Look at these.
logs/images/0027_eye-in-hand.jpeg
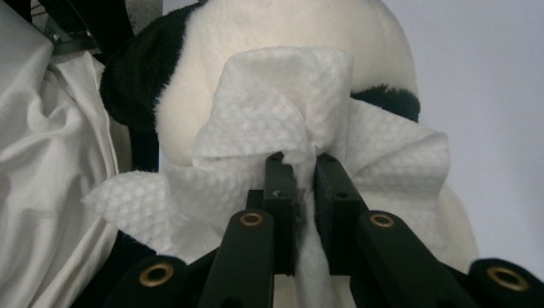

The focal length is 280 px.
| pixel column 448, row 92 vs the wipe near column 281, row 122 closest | wipe near column 281, row 122 |
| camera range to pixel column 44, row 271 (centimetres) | 24.8 |
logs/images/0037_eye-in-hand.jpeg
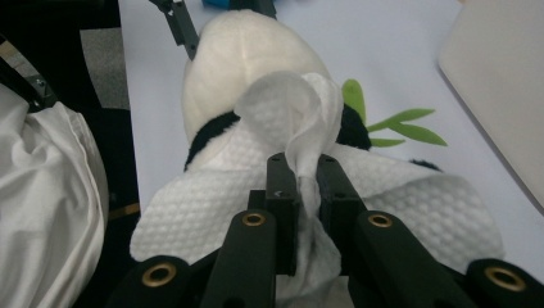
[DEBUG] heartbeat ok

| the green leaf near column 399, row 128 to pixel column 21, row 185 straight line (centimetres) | 39.4 |
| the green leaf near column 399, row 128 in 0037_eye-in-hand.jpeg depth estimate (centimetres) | 30.1 |
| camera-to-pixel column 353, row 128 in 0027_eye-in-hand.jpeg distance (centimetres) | 10.2 |
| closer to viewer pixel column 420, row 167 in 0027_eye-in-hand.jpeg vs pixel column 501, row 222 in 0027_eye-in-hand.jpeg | pixel column 420, row 167 in 0027_eye-in-hand.jpeg |
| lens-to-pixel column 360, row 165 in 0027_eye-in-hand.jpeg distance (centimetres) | 10.4 |
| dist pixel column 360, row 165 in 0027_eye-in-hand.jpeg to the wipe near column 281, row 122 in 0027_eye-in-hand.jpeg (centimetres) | 3.5 |
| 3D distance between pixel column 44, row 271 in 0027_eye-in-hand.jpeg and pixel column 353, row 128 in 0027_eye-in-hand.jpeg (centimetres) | 29.9 |
